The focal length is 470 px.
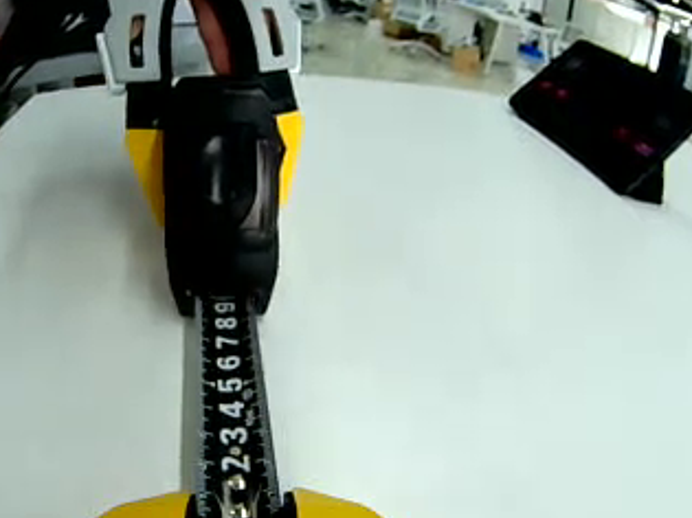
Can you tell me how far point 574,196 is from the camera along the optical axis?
14.26 inches

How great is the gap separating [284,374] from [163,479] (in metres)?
0.06

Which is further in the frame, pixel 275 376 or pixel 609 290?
pixel 609 290

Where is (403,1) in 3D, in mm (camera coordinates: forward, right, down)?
(4183, 696, -2574)

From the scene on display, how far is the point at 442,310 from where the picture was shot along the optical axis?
0.21 meters

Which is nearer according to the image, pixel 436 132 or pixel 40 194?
pixel 40 194

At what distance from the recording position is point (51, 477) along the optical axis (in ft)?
0.36

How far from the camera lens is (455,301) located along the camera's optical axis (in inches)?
8.66

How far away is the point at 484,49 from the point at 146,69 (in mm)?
4279

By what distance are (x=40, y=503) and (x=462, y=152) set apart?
1.268ft

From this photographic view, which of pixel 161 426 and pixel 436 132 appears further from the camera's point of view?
pixel 436 132

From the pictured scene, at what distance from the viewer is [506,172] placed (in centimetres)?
37.5

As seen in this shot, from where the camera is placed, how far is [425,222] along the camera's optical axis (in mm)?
281

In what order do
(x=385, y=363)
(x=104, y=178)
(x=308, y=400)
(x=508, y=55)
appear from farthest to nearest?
1. (x=508, y=55)
2. (x=104, y=178)
3. (x=385, y=363)
4. (x=308, y=400)

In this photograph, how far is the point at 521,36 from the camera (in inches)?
149.77

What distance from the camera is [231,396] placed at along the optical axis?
14.5 cm

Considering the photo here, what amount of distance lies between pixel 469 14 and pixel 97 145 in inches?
171.30

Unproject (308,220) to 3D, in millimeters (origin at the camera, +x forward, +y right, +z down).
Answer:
(268, -21, -22)

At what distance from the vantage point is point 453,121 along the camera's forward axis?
0.47 metres

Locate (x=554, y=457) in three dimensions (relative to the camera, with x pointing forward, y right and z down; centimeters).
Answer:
(15.0, 8.1, 7.2)

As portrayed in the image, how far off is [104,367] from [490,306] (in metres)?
0.18

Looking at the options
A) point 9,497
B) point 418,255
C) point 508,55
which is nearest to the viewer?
point 9,497

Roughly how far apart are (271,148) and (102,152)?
0.705 ft
